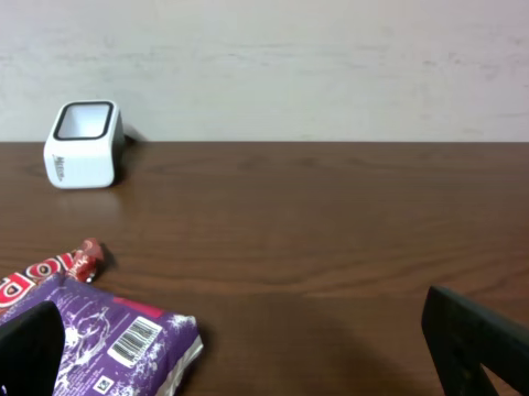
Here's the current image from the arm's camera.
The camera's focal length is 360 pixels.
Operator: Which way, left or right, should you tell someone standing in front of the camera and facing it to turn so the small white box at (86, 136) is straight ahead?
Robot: Right
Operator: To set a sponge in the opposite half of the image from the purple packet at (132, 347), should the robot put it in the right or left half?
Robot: Right
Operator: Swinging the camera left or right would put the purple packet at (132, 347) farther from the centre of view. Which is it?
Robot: Right
